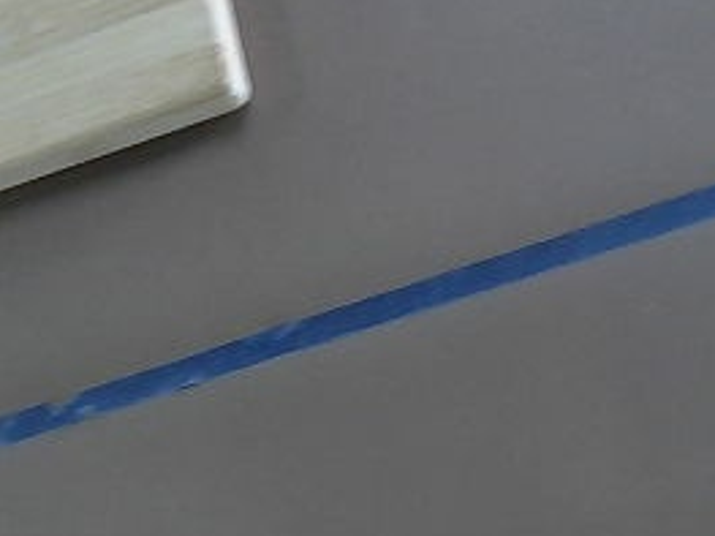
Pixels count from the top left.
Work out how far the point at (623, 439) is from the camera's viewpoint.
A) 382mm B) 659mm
A

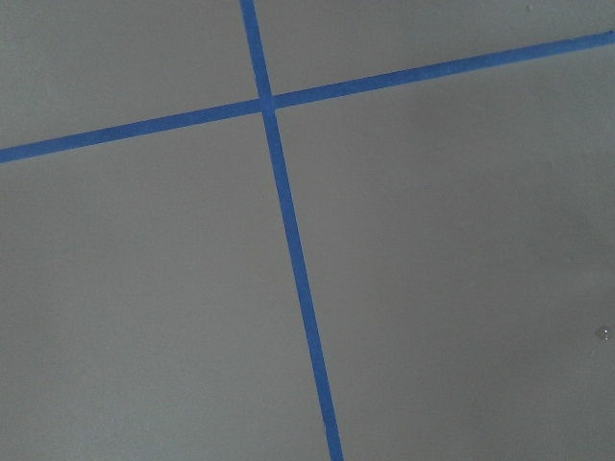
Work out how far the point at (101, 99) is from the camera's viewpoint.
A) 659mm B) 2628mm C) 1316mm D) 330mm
D

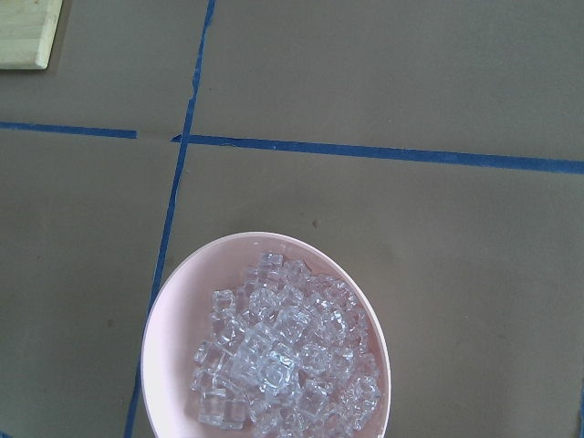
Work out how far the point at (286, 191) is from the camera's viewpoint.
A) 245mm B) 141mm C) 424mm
C

